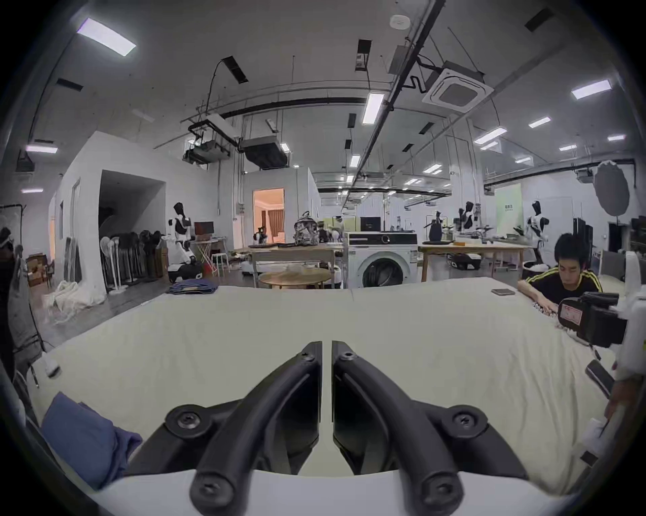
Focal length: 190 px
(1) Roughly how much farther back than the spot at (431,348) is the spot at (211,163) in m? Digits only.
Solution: 4.93
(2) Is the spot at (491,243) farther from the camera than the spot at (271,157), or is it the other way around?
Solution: spot at (271,157)
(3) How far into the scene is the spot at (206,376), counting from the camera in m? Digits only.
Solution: 0.33
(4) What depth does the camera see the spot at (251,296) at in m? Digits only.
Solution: 0.90
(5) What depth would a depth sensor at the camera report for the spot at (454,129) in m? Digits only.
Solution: 4.87
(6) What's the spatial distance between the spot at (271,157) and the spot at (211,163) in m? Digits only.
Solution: 2.27
